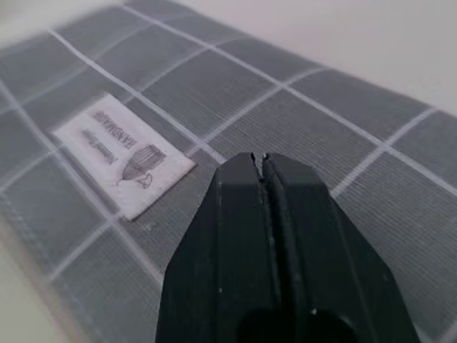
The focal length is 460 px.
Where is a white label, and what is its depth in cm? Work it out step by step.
Pixel: (129, 159)
Endpoints: (92, 177), (150, 126)
Span in pixels = √((150 - 92)² + (177 - 126)²) = 77 px
Physical span ≈ 2.4 cm
Distance = focal length × physical span / span in pixels = 460 × 2.4 / 77 = 14.3 cm
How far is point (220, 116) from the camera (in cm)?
14.5
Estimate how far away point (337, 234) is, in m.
0.068
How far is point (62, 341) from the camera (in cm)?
11.1
